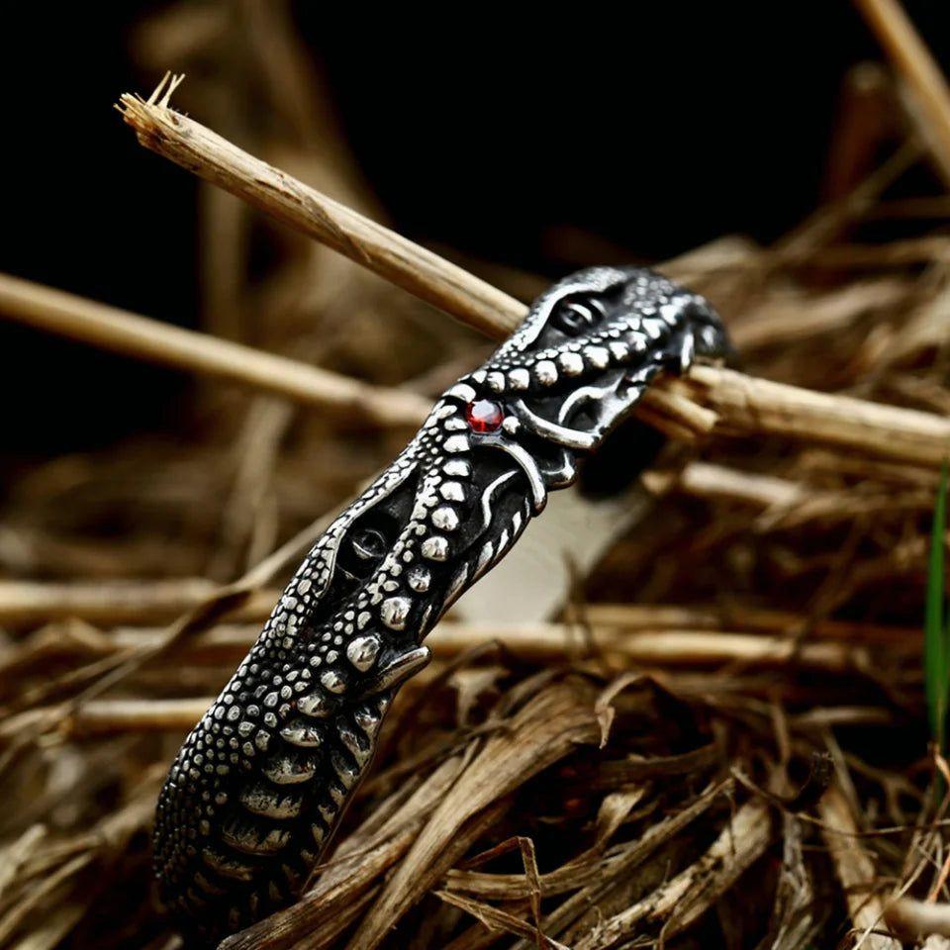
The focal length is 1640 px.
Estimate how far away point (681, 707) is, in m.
0.143
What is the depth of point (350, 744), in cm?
12.6
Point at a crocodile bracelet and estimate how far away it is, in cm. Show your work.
Position in the image: (402, 589)
Opposite edges: (164, 901), (644, 272)
Apparent size = sqrt((644 - 164)**2 + (901 - 272)**2) = 791 px
Real size ~ 6.2 cm
Distance from the camera = focal length * real size / apparent size = 1640 * 6.2 / 791 = 12.9 cm
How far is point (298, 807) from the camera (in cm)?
12.6
